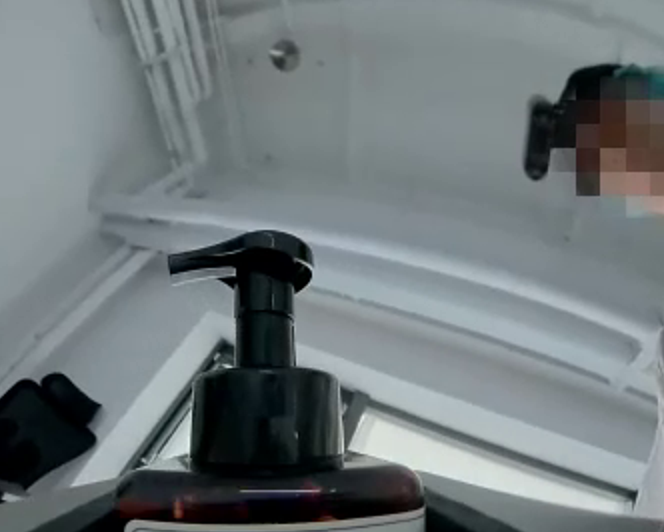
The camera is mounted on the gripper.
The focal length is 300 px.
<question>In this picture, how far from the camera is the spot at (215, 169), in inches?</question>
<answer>107</answer>
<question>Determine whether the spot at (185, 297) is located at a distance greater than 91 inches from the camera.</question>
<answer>no</answer>
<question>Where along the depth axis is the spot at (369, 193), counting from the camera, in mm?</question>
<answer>2392</answer>
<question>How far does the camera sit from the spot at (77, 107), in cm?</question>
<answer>155</answer>
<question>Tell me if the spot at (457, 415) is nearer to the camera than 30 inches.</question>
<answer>no</answer>
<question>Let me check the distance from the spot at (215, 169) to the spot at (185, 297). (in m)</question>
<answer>1.51</answer>
